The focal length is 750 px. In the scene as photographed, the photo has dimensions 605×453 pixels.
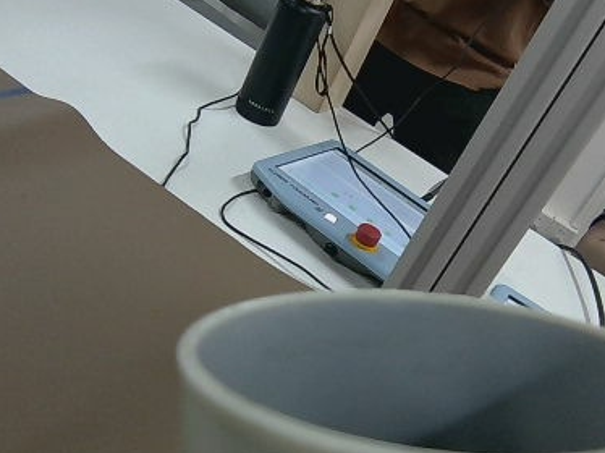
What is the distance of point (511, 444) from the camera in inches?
6.06

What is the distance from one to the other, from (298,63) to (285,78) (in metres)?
0.028

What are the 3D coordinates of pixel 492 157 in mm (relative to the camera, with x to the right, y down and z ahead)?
(120, -43, 468)

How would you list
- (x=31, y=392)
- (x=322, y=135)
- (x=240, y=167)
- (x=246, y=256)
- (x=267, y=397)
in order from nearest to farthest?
1. (x=267, y=397)
2. (x=31, y=392)
3. (x=246, y=256)
4. (x=240, y=167)
5. (x=322, y=135)

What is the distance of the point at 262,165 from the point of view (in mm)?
915

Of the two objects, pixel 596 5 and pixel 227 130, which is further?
pixel 227 130

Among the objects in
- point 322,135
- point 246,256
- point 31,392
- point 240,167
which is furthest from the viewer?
point 322,135

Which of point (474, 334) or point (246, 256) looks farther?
point (246, 256)

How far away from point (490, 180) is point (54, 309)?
0.286 meters

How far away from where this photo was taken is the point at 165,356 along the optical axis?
477 millimetres

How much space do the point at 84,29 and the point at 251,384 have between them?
105.9cm

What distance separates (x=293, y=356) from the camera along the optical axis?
15.6cm

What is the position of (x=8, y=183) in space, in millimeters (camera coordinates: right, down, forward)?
(-214, -31, 557)

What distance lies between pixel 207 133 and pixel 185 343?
0.893m

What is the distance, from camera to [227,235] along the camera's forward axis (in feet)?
2.030

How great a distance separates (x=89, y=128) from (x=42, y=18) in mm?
499

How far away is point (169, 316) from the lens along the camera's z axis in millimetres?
510

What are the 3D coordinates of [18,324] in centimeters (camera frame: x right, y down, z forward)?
(-16.8, 5.8, 45.0)

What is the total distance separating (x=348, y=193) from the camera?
0.958m

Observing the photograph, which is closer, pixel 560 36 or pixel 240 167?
pixel 560 36

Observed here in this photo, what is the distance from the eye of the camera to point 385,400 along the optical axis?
0.165m

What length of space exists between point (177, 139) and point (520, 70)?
581mm

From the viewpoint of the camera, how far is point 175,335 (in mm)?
496
